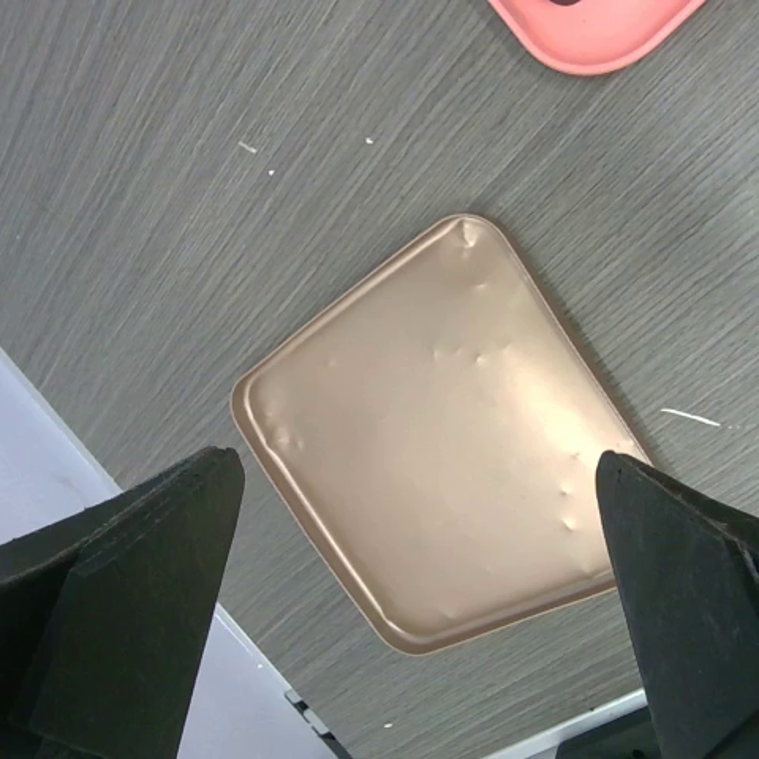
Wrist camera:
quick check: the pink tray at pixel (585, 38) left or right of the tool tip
right

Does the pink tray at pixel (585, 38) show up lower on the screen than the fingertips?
No.

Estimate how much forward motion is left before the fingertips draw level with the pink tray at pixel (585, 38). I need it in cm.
Something like 16.7 cm.

